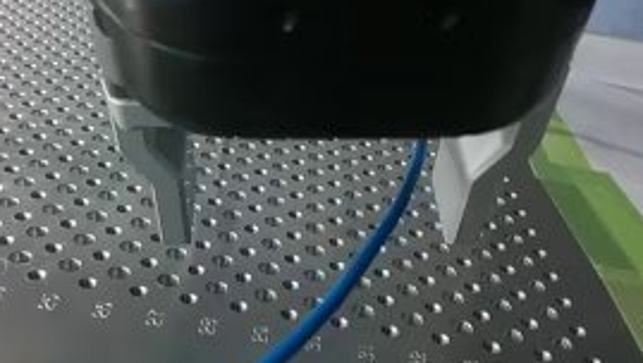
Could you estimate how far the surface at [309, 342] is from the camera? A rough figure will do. 27 centimeters.
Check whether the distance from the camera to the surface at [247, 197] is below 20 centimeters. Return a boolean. False
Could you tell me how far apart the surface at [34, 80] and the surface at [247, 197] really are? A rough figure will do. 18 centimeters.
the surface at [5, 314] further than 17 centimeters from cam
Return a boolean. True
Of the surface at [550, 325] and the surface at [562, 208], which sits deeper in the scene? The surface at [562, 208].
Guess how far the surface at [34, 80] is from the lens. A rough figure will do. 45 centimeters.
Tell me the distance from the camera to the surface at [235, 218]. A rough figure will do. 34 centimeters.
